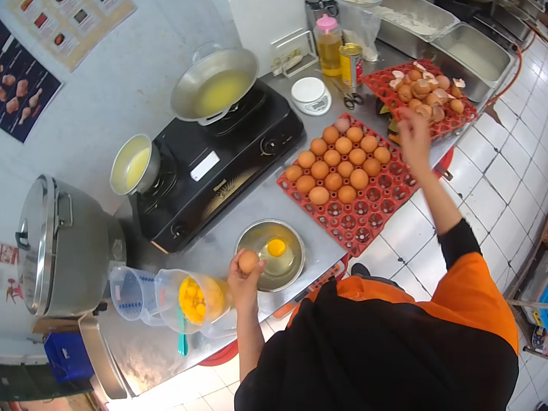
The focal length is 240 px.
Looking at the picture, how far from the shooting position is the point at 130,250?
2.579ft

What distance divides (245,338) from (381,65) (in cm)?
96.3

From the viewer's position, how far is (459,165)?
122.1cm

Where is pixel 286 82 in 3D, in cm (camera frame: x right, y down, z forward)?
(3.9, -45.0, 77.7)

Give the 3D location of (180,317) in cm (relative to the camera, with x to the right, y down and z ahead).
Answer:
(-27.2, 31.9, 58.5)

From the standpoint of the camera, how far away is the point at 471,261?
0.974 feet

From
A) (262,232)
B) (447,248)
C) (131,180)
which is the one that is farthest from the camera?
(131,180)

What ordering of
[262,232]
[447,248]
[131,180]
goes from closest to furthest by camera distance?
[447,248] → [262,232] → [131,180]

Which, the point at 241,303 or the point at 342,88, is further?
the point at 342,88

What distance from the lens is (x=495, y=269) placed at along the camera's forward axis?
96.5cm

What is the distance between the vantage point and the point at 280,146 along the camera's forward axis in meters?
0.644

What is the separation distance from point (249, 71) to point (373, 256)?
1.230 meters

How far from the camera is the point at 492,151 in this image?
1.140 meters

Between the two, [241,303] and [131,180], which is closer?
[241,303]

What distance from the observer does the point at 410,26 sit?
0.684 meters

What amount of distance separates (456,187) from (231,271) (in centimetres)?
149.5

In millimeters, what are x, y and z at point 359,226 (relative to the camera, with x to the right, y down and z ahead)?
(204, 51, 538)

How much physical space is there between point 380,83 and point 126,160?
2.705ft

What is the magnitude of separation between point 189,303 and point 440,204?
623mm

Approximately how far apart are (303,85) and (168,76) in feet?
1.867

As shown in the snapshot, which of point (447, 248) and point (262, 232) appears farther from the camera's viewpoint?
point (262, 232)

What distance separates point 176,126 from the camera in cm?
69.8

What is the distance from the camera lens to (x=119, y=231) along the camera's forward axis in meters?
0.734
